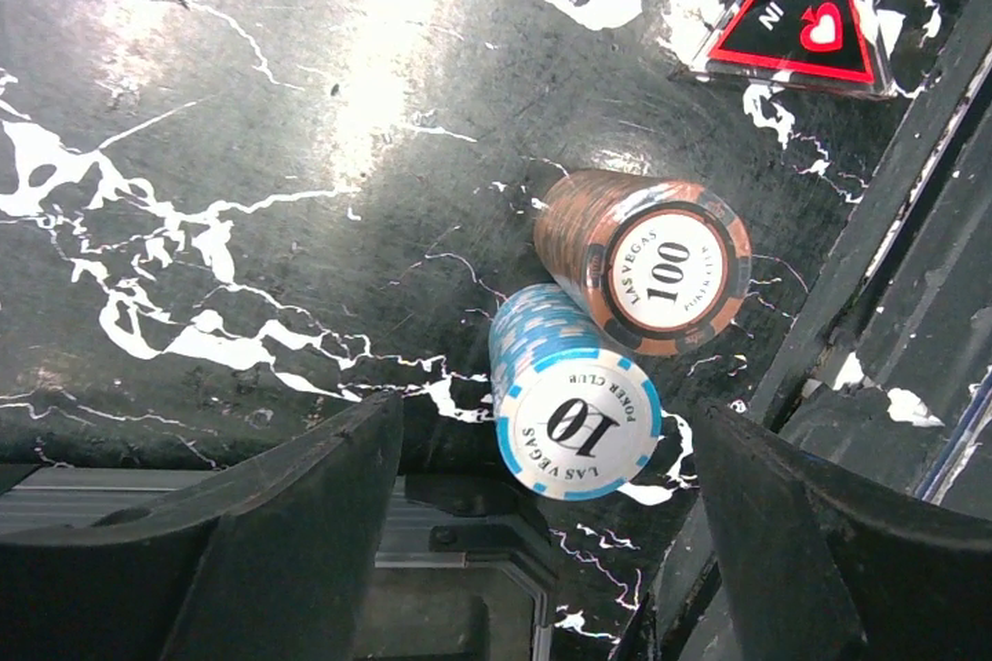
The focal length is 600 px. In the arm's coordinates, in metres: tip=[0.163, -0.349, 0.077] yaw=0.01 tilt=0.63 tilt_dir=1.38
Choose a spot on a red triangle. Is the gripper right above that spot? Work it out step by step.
Red triangle: at (729, 55)
Where the gripper would land: (544, 407)
Error right in the image ≈ 0.064 m
Error up in the image ≈ 0.092 m
Image right, in the arm's axes = (cos(yaw), sin(yaw)) = (cos(0.01), sin(0.01)) = (1.000, 0.010)
Image up, in the arm's axes = (-sin(yaw), cos(yaw)) = (-0.010, 1.000)
Move = error right × image right + error up × image up = 0.064 × (1.000, 0.010) + 0.092 × (-0.010, 1.000) = (0.063, 0.093) m
New position = tip + move = (0.163, -0.349) + (0.063, 0.093) = (0.226, -0.256) m
Distance to move = √(0.063² + 0.093²) = 0.112 m
Lined up (within 0.02 m)? 0.112 ≥ 0.02, so no
